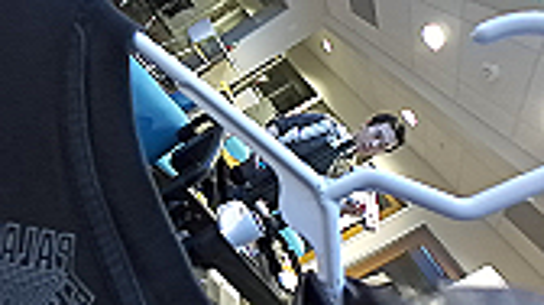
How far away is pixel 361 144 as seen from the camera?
1586 millimetres

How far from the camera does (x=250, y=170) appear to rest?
1.46 m

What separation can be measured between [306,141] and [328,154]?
5.37 inches

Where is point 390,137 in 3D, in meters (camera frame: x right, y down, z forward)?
(0.661, -0.123, 1.571)

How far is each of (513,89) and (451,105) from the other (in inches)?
27.37

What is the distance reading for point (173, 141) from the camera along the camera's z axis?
137.0cm

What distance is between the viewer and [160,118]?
128.9 cm

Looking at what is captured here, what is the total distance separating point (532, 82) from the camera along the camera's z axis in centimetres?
201.1

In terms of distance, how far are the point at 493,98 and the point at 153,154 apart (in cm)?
266.3

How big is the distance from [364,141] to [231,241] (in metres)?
0.95

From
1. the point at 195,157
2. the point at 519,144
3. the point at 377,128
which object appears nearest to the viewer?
the point at 195,157

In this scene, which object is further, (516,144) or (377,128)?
(516,144)

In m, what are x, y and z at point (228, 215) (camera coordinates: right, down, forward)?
(-0.145, 0.200, 1.056)

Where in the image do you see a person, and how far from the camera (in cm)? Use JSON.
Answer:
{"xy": [325, 147], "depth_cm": 138.5}

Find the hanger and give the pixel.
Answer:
(241, 134)

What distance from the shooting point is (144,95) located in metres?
1.22

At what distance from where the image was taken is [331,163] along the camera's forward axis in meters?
1.45

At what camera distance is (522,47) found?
6.354ft

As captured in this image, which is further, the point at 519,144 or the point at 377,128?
the point at 519,144

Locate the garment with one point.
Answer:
(56, 147)
